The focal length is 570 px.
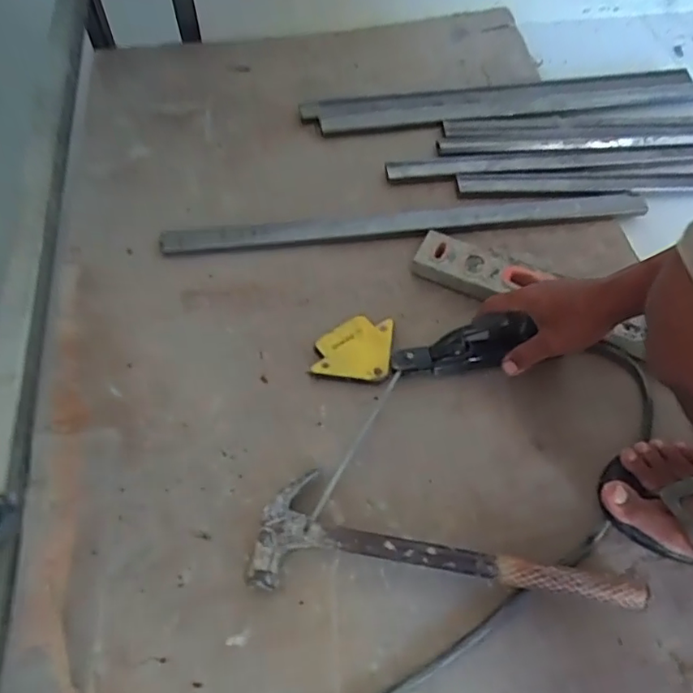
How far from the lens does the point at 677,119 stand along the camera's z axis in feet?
2.834

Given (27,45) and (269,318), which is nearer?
(269,318)

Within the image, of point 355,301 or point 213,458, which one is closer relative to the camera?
point 213,458

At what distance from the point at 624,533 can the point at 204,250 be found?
562 mm

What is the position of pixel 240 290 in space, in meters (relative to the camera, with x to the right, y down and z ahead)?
(-0.129, -0.069, 0.696)

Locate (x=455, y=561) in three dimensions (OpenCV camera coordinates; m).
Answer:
(0.097, 0.191, 0.503)

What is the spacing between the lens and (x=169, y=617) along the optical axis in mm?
495

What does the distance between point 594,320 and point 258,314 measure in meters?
0.365

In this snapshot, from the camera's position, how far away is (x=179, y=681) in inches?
18.50

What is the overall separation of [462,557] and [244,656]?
207mm

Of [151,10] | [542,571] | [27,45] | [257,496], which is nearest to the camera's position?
[542,571]

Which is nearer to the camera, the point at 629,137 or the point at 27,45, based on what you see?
the point at 629,137

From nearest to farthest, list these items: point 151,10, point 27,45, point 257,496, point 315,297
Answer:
point 257,496
point 315,297
point 151,10
point 27,45

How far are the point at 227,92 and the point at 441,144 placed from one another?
0.347 m

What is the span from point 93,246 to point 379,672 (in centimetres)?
59.3

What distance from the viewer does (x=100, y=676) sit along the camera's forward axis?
0.467m

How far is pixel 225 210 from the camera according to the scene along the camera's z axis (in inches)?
30.49

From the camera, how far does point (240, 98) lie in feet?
2.948

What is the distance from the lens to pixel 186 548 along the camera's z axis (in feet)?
1.728

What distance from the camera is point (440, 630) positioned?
19.63 inches

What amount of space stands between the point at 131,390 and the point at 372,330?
0.270 meters

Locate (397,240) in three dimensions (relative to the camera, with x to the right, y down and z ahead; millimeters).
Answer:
(65, -137, 732)

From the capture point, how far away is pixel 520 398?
0.630 m
